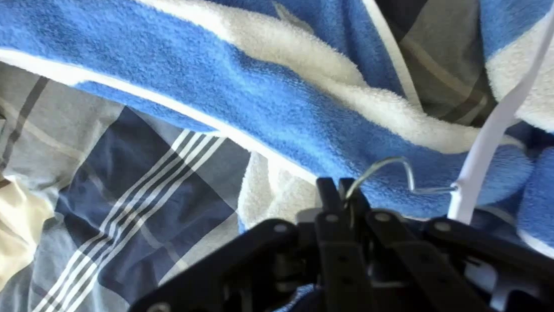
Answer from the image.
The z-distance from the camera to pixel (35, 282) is 0.40m.
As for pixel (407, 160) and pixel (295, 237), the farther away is pixel (407, 160).
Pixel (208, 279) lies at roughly 0.10m from the camera.
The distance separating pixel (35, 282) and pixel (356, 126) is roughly 0.39m.
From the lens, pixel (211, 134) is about 0.33m away.
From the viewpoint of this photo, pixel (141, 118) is 0.36m away.
